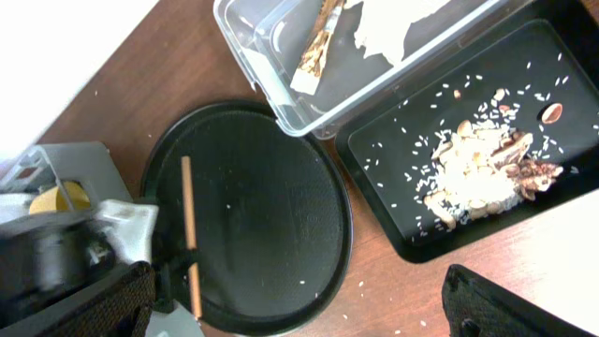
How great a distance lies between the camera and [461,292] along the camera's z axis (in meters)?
0.084

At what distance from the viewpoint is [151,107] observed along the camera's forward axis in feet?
1.696

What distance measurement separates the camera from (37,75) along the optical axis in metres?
0.494

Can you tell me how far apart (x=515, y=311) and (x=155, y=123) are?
1.791 ft

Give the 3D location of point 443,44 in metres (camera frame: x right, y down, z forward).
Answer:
(0.139, -0.117, 0.287)

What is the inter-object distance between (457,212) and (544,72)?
0.178 meters

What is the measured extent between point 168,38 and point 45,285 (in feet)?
1.305

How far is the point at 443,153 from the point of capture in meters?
0.363

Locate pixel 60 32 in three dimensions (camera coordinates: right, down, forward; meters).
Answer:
(-0.354, -0.203, 0.450)

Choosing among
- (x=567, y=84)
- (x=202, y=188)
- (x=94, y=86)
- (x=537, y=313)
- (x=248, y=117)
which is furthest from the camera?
(x=94, y=86)

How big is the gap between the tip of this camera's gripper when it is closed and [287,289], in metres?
0.385

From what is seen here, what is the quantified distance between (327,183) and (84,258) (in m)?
0.278

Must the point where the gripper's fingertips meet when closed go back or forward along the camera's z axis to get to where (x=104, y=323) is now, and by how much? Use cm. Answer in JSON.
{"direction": "back", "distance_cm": 2.3}

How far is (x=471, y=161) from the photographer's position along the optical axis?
35.1 cm

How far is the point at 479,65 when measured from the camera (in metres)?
0.344

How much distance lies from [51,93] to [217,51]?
0.332 metres

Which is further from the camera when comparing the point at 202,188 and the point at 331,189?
the point at 202,188

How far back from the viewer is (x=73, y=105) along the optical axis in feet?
1.910

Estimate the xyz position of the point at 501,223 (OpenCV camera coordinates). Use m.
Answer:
(0.229, 0.062, 0.338)

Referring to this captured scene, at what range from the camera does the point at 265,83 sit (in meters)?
0.344

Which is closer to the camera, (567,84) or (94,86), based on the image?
(567,84)

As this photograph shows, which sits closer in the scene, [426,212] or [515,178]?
[515,178]

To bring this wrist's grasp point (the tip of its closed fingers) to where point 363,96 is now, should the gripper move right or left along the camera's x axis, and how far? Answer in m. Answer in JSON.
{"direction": "right", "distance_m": 0.067}

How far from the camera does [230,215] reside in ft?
1.555

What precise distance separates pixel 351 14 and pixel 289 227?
296 mm

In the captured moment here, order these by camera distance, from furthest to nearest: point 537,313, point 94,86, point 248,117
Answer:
point 94,86 > point 248,117 > point 537,313

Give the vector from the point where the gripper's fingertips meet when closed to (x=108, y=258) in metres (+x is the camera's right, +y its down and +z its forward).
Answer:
(-0.175, 0.050, 0.184)
